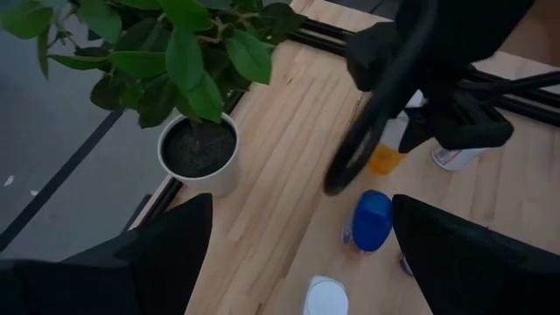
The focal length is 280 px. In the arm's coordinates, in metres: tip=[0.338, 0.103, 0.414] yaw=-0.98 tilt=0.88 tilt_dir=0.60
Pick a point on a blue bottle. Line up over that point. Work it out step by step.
Blue bottle: at (366, 230)
Going straight down, the gripper lands at: (294, 289)
Offset right in the picture ≈ 0.074 m
Offset up in the picture ≈ 0.048 m
Picture right, in the arm's axes = (cos(yaw), sin(yaw)) = (cos(-0.98), sin(-0.98)) = (0.557, -0.830)
Picture up, in the arm's axes = (-sin(yaw), cos(yaw)) = (0.830, 0.557)
Move = offset right * picture right + offset up * picture up = 0.074 * (0.557, -0.830) + 0.048 * (0.830, 0.557) = (0.081, -0.035) m
Target = tip + move = (0.338, 0.103) + (0.081, -0.035) = (0.419, 0.068) m
Length of the move = sqrt(0.081^2 + (-0.035)^2) = 0.088 m
Lined up before moving (within 0.02 m)? 0.088 >= 0.02, so no
